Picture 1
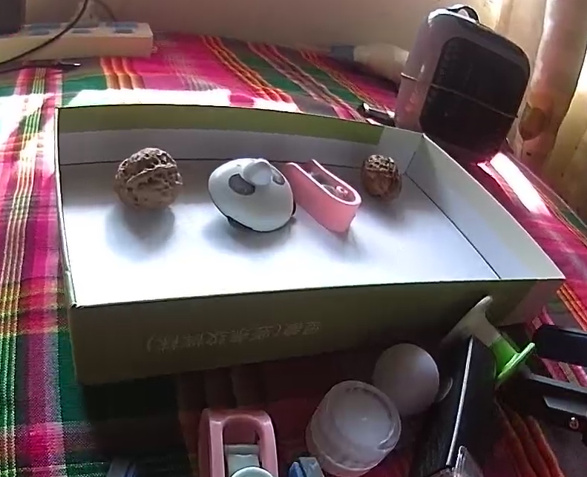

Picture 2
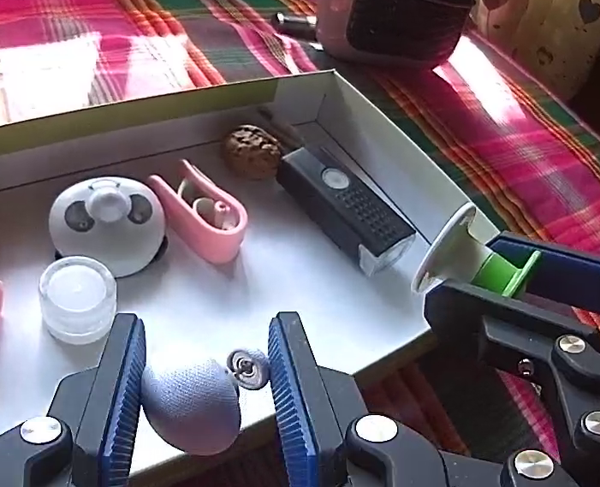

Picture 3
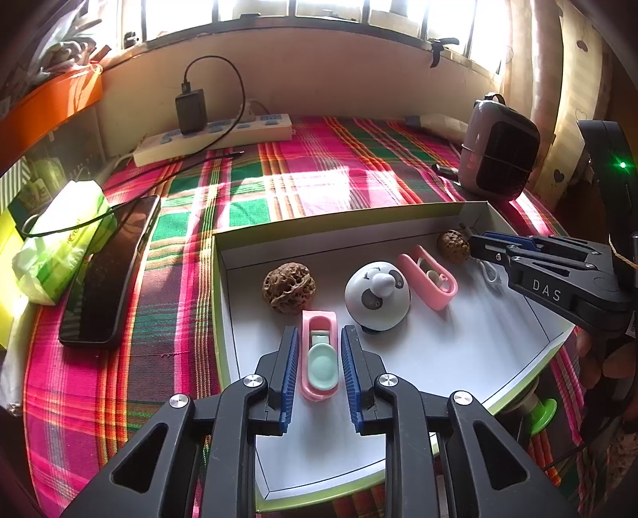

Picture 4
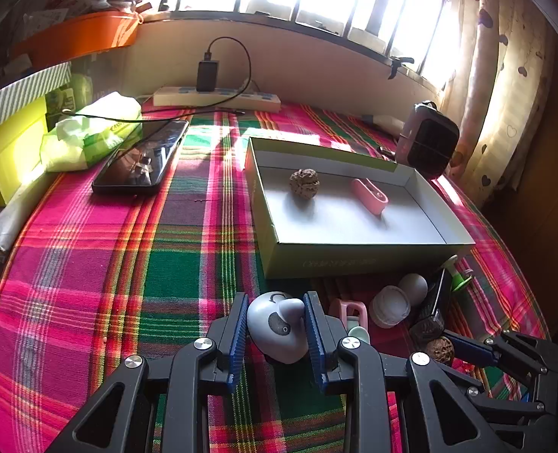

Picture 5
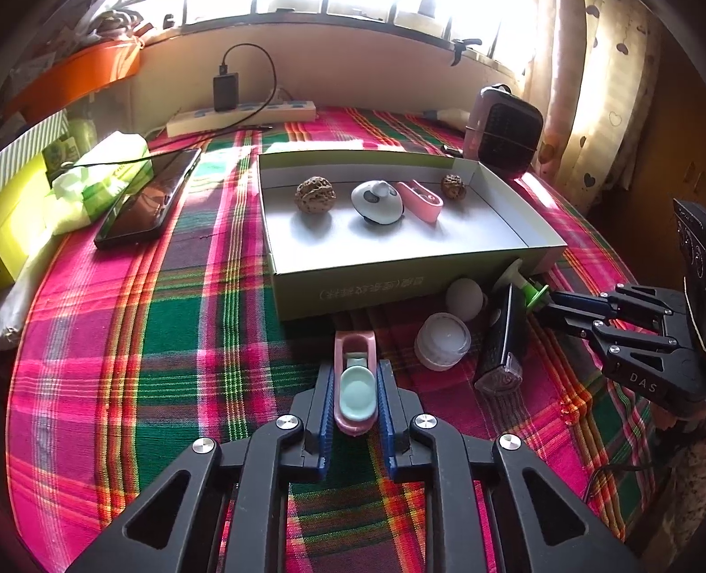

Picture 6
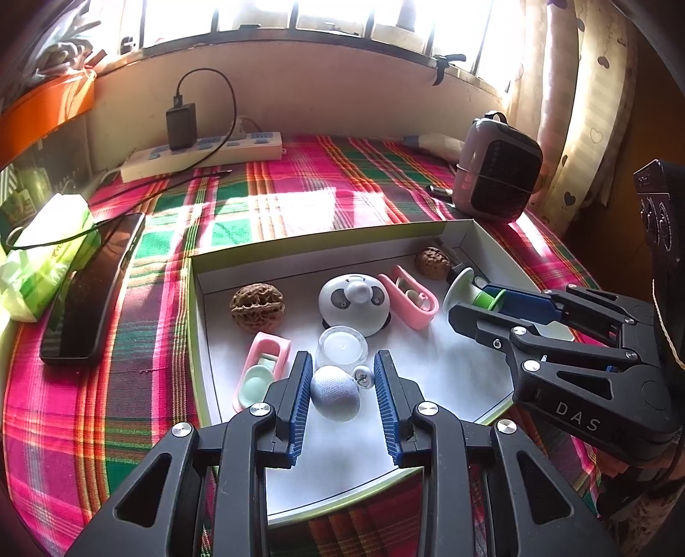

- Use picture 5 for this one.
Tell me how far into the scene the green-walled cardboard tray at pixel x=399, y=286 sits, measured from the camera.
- about 150 mm
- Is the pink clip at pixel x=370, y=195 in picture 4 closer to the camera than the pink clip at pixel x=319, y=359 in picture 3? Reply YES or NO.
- NO
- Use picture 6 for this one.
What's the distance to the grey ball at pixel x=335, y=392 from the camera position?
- about 100 mm
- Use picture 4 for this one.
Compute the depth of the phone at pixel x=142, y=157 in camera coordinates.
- about 211 mm
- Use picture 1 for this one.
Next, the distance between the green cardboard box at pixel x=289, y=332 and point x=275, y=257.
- about 64 mm
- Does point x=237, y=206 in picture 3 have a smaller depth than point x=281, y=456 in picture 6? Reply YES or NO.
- NO
